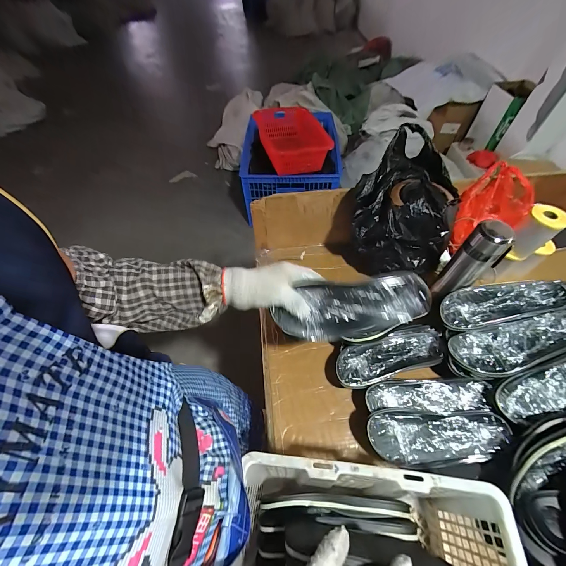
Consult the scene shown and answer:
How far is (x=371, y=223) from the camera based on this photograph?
0.637 m

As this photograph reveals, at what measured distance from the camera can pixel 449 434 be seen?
46.8 cm

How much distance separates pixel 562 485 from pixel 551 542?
0.080 metres

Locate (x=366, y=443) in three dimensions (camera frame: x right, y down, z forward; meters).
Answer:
(0.158, 0.305, 0.514)

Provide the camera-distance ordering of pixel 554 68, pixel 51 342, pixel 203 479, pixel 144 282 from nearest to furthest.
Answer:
pixel 51 342 < pixel 203 479 < pixel 144 282 < pixel 554 68

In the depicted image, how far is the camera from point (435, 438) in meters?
0.470

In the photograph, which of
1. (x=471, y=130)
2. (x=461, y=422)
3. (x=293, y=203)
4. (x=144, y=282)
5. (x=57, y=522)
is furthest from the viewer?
(x=471, y=130)

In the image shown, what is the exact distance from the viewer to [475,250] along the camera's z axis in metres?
0.549

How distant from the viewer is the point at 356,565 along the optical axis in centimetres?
31.0

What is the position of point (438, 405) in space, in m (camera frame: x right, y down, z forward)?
(0.292, 0.231, 0.508)

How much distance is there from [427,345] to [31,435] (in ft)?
2.015

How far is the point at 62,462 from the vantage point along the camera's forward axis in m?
0.176

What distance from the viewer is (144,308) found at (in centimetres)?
39.9

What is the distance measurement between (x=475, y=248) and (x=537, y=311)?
0.174 meters

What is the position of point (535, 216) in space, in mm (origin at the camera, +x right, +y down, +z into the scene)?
(549, -145, 586)

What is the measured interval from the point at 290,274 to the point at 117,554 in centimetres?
33.4

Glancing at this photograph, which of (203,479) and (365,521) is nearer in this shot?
(203,479)

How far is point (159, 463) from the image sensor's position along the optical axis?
0.248 metres

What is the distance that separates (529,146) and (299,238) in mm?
1983

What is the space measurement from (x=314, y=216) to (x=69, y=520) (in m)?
0.687

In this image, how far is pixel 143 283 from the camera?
1.263 ft

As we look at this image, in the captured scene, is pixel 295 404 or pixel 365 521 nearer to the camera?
pixel 365 521

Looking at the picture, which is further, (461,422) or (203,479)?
(461,422)
